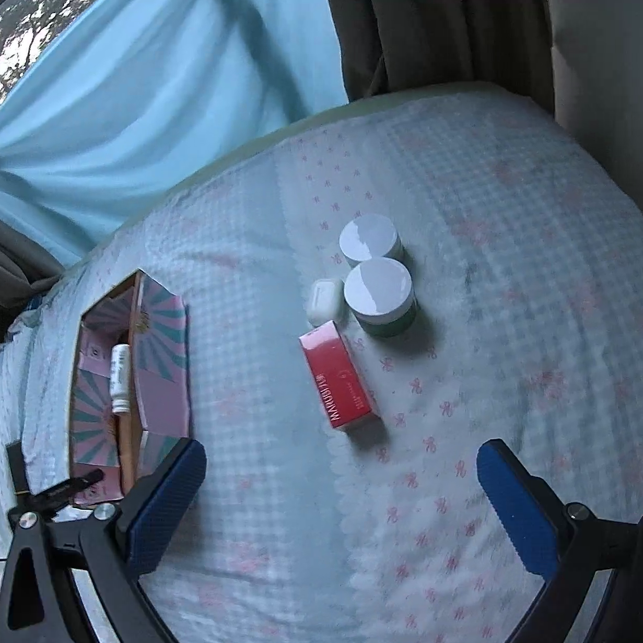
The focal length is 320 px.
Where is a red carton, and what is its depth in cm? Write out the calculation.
Position in the image: (346, 401)
Endpoints: (316, 385), (354, 368)
Size in pixels = sqrt((354 - 316)^2 + (385 - 368)^2) = 42 px
True size: about 4.0 cm
Depth = focal length * true size / size in pixels = 320 * 4.0 / 42 = 30.5 cm
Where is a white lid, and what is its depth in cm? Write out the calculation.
Position in the image: (378, 288)
Endpoints: (344, 296), (412, 285)
Size in pixels = sqrt((412 - 344)^2 + (296 - 285)^2) = 69 px
True size: about 6.6 cm
Depth = focal length * true size / size in pixels = 320 * 6.6 / 69 = 30.6 cm
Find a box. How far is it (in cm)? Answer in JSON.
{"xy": [140, 314], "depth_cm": 35.5}
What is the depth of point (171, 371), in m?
0.387
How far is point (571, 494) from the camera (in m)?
0.218
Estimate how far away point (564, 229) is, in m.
0.302
